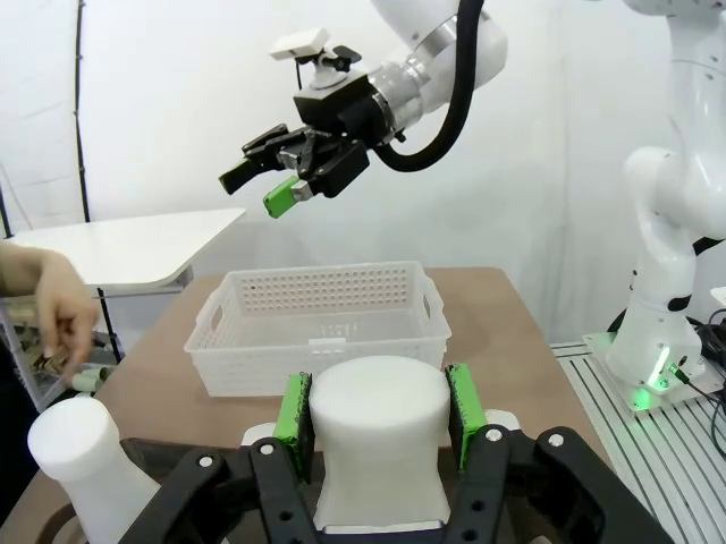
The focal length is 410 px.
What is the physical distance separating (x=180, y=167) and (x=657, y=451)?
1567 mm

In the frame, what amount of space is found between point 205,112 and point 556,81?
1283mm

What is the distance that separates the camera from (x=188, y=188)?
1380 millimetres

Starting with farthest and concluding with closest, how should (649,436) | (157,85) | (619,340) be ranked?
(157,85)
(619,340)
(649,436)

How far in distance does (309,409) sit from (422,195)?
139.0 cm

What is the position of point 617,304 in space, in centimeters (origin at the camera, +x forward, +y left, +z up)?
(156.2, -111.9, -11.7)

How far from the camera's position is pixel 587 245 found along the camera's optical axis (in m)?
1.504

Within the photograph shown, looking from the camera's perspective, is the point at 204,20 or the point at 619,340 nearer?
the point at 619,340

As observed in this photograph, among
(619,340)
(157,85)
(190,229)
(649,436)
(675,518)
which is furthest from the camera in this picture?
(157,85)

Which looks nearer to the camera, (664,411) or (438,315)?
(438,315)

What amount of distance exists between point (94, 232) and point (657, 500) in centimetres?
154.2

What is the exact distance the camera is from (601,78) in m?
1.265

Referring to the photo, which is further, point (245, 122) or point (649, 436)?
point (245, 122)

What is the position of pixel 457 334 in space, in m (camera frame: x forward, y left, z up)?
(0.568, -0.135, -0.081)

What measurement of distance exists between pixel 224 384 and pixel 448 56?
428 millimetres

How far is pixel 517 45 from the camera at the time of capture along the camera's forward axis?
4.109 feet

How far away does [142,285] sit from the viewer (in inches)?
29.56

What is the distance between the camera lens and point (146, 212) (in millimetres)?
1427

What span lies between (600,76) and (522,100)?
358 mm

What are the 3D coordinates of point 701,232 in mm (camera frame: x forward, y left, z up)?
(461, -506, 67)

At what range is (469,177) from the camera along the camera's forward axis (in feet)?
4.747

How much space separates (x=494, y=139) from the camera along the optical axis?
140.0cm

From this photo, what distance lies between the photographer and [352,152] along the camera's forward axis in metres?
0.362
